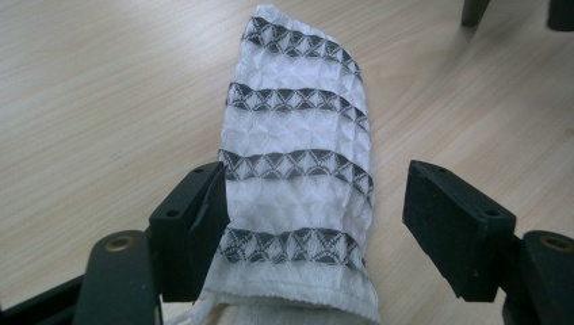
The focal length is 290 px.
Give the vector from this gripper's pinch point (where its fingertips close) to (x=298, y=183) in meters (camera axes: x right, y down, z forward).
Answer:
(-0.005, 0.001, 0.009)

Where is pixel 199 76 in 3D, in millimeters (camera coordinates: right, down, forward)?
(-58, -57, 195)

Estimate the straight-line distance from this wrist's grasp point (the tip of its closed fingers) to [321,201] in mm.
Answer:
9

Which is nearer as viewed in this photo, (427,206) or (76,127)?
(427,206)

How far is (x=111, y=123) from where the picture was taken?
0.176 meters

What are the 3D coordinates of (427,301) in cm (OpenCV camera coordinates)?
(6.1, 6.0, 12.7)

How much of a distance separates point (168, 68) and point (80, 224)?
4.40 inches

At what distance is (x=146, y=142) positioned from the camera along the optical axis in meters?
0.169

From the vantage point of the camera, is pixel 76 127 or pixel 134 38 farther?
pixel 134 38

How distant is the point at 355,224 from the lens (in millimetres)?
125

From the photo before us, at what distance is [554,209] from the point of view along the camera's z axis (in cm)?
14.8

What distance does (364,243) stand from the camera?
0.133m

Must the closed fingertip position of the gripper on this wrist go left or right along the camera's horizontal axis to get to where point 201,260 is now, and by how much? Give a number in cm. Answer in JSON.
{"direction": "left", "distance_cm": 3.1}

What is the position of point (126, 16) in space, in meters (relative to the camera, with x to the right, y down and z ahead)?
(-0.126, -0.114, 0.228)

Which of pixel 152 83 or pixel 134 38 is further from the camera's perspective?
pixel 134 38

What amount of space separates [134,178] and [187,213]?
10.8 centimetres

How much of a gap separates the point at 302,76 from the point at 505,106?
0.132 m

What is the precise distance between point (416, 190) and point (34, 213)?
7.03 inches

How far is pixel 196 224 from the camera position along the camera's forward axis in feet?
0.232

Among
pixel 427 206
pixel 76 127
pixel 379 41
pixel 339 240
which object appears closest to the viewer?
pixel 427 206

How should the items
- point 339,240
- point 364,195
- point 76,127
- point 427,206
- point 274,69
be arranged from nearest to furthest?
point 427,206, point 339,240, point 364,195, point 274,69, point 76,127

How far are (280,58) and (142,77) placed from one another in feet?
0.332

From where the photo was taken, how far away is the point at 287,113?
14.2 cm

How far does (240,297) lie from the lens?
0.121 metres

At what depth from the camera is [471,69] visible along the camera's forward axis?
19.8 cm

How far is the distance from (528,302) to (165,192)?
0.483 feet

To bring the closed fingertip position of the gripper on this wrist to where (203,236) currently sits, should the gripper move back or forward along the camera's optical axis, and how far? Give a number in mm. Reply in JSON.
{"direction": "back", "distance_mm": 39}
